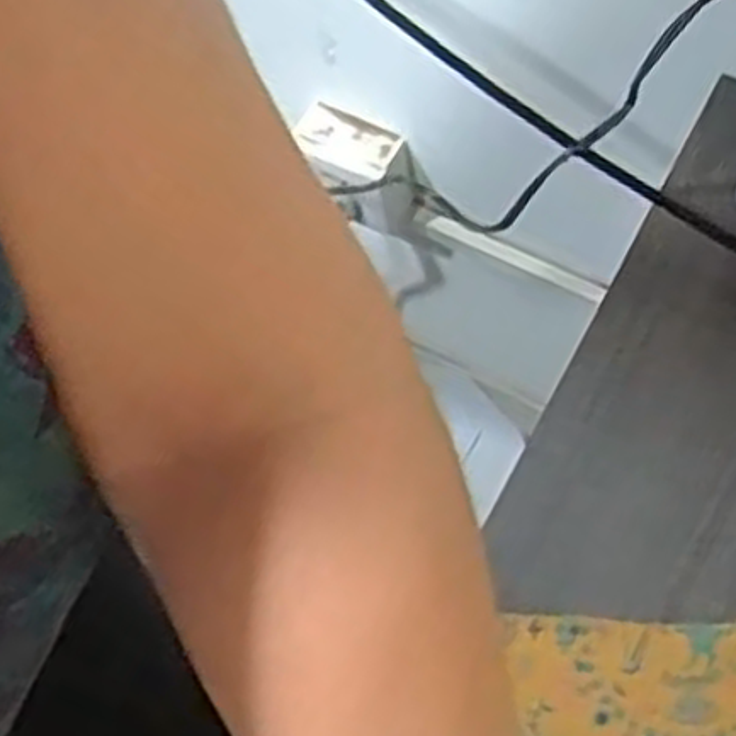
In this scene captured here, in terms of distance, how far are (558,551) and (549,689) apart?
0.06 metres

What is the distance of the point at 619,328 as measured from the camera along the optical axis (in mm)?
544

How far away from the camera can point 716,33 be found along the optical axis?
0.60 m

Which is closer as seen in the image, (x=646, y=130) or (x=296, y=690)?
(x=296, y=690)

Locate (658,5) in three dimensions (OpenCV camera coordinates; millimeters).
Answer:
(157, -196, 612)

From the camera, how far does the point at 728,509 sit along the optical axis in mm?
530

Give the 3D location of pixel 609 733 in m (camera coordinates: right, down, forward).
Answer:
(0.102, 0.153, 0.502)

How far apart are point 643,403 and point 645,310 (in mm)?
44

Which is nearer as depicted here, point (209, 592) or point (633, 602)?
point (209, 592)

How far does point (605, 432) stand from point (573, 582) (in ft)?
0.23

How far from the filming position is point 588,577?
0.53 metres

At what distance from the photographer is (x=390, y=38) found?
551 millimetres

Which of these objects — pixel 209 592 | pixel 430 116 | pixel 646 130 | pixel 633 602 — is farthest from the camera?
pixel 646 130

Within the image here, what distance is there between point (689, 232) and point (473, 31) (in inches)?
9.22

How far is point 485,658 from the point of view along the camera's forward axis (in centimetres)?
30.3

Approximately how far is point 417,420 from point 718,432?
306 millimetres

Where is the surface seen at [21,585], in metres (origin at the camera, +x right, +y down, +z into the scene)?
(-0.073, 0.046, 0.260)

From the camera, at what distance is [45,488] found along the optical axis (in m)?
0.24

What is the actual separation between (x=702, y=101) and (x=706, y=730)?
0.35 meters

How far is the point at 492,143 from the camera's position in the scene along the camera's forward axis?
57.4cm

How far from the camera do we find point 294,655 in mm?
269

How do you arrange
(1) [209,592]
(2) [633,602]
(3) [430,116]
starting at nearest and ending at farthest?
1. (1) [209,592]
2. (2) [633,602]
3. (3) [430,116]
